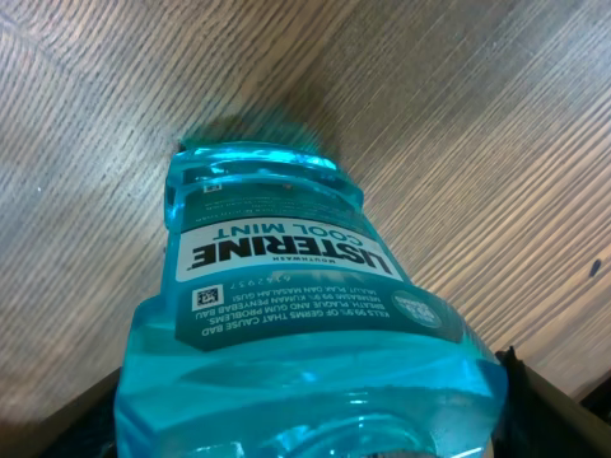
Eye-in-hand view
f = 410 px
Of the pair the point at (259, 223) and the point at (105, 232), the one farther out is the point at (105, 232).
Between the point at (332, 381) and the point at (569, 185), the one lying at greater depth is the point at (569, 185).
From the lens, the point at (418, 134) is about 0.190 m away.
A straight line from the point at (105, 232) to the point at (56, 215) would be 0.019 m long.
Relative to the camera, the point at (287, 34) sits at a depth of 0.160 m.
